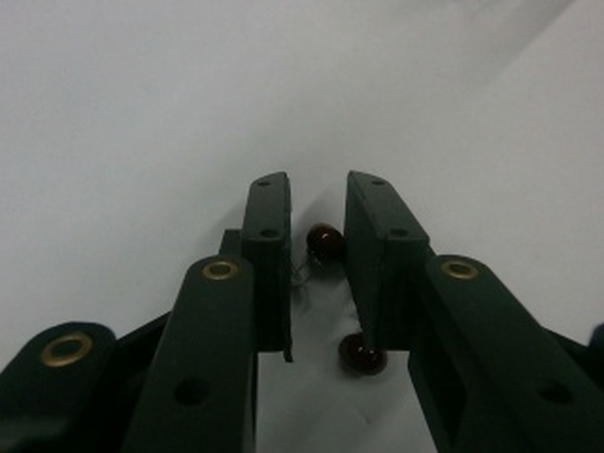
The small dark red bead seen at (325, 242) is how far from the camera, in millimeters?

roughly 97 millimeters

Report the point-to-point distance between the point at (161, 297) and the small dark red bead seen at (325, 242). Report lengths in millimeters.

roughly 48 millimeters

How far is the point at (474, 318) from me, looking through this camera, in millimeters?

roughly 63 millimeters

